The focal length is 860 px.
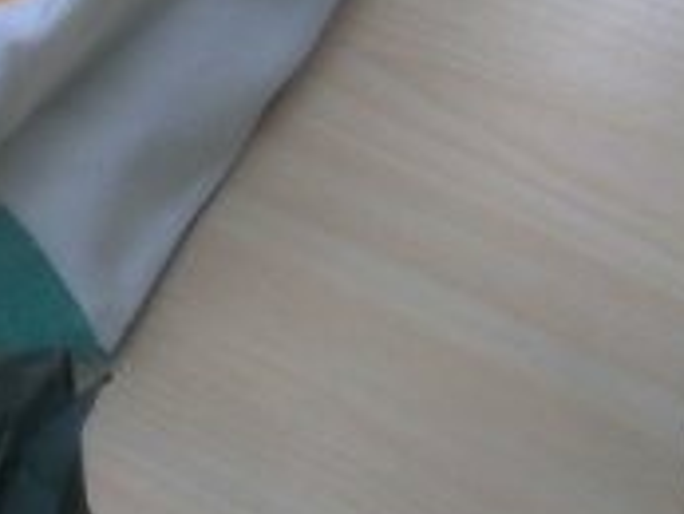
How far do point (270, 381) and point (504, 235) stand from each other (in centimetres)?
5.7

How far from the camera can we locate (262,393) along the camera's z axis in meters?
0.158

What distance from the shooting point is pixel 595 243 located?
0.582 ft

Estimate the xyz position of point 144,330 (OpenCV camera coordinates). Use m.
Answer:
(-0.039, 0.014, 0.167)

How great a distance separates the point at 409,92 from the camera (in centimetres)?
20.1

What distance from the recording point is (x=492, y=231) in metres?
0.179

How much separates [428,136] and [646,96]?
50 mm

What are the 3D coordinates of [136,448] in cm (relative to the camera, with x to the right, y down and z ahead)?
(-3.7, 3.5, 15.3)

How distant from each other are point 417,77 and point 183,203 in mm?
62

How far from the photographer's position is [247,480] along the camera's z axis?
0.149m

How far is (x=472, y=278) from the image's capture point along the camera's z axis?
0.173 metres

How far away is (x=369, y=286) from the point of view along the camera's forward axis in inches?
6.76

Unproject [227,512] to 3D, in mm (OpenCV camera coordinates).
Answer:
(-20, 44, 146)

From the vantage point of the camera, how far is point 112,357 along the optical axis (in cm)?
16.4

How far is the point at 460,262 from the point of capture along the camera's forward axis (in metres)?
0.175

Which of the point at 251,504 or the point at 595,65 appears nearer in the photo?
the point at 251,504

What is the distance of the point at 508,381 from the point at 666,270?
41mm

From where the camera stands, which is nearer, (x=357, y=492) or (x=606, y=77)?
(x=357, y=492)

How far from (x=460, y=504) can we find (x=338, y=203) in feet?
0.225
